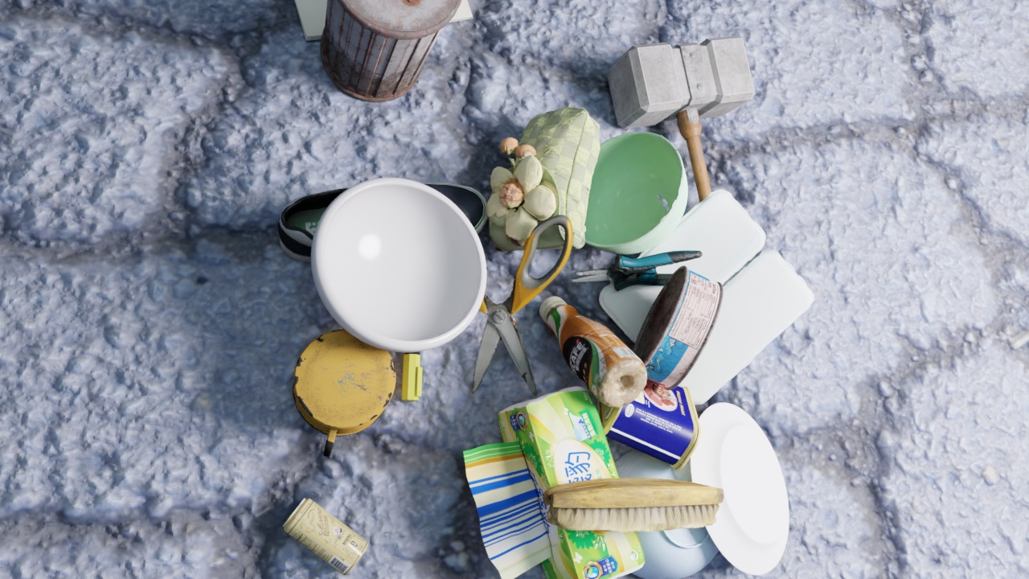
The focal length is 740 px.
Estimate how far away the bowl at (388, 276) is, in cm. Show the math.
Endpoints: (311, 265), (486, 265)
Actual size ≈ 17.5 cm
Apparent size = 486 - 311 = 175 px
Depth = focal length * actual size / apparent size = 740 * 17.5 / 175 = 74.0 cm
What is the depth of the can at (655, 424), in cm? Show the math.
Endpoints: (598, 404), (693, 449)
Actual size ≈ 11.6 cm
Apparent size = sqrt((693 - 598)^2 + (449 - 404)^2) = 105 px
Depth = focal length * actual size / apparent size = 740 * 11.6 / 105 = 81.8 cm
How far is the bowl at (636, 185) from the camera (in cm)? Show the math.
Endpoints: (636, 131), (636, 253)
Actual size ≈ 14.4 cm
Apparent size = 253 - 131 = 122 px
Depth = focal length * actual size / apparent size = 740 * 14.4 / 122 = 87.3 cm
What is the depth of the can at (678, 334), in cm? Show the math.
Endpoints: (702, 276), (650, 381)
Actual size ≈ 12.7 cm
Apparent size = sqrt((702 - 650)^2 + (381 - 276)^2) = 117 px
Depth = focal length * actual size / apparent size = 740 * 12.7 / 117 = 80.3 cm
